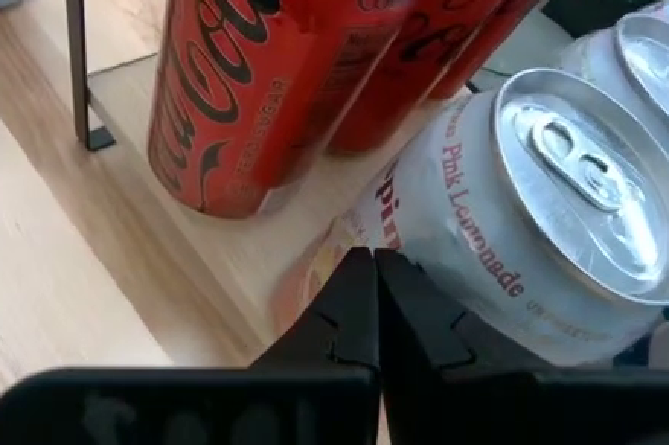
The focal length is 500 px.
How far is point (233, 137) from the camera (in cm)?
14.7
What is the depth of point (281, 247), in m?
0.20
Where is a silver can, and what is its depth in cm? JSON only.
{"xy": [531, 200], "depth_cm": 9.3}
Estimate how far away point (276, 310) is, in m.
0.18
